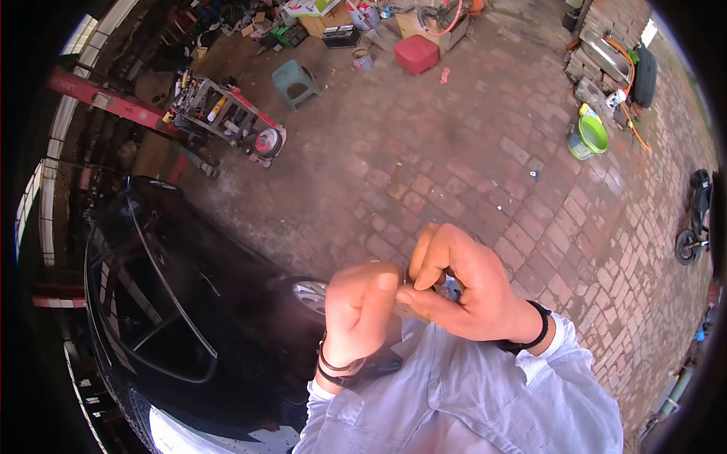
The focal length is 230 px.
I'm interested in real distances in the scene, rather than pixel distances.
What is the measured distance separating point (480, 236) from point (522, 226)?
0.30 m

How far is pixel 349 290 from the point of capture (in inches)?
6.61

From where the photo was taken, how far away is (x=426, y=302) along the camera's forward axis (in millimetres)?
160

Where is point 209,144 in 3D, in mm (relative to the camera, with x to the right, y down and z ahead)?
(-1816, -919, 2018)

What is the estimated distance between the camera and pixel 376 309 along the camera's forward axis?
16.5 centimetres

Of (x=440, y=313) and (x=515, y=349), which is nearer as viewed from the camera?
(x=440, y=313)

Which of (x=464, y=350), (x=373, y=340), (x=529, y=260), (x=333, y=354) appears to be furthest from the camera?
(x=529, y=260)

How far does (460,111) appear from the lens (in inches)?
56.72

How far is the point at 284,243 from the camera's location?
169.6 cm

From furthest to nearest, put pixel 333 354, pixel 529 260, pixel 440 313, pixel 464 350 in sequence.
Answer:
pixel 529 260
pixel 464 350
pixel 333 354
pixel 440 313

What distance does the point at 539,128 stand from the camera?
1292 millimetres

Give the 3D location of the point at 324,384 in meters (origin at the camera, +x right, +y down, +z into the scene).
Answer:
(-0.073, 0.237, 0.287)

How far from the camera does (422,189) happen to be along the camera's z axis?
1470mm

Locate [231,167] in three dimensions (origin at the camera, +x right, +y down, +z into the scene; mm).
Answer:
(-1381, -588, 1937)

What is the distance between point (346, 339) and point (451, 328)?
0.281 ft

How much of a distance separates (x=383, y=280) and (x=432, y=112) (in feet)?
5.40

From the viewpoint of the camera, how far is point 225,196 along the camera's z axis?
1.93 metres

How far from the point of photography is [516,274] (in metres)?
1.30

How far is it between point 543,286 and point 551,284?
73 mm

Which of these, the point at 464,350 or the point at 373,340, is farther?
the point at 464,350

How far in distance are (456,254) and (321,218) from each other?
1507 mm

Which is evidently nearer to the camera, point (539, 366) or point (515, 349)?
point (539, 366)

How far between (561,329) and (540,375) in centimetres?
10.5
